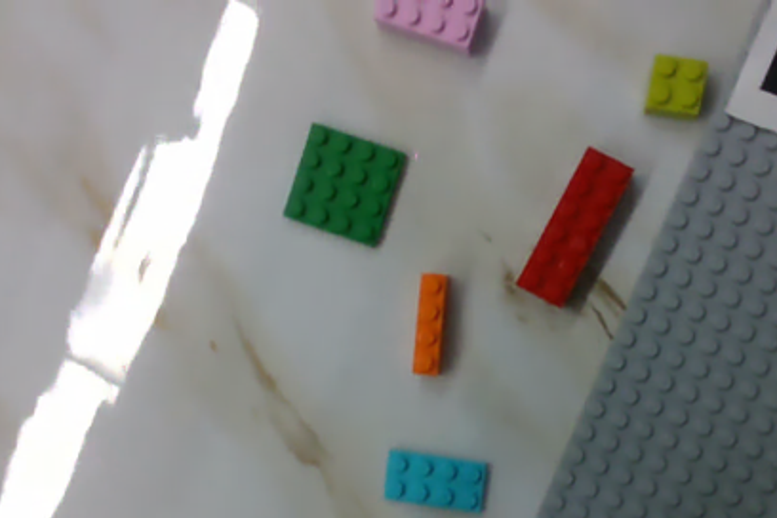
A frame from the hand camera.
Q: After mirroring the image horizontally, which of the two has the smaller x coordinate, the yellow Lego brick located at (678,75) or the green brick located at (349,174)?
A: The yellow Lego brick.
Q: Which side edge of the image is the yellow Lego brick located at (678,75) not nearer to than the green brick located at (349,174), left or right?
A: Left.
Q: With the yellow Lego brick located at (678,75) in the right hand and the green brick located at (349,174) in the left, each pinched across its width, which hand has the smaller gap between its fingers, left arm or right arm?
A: Right arm.
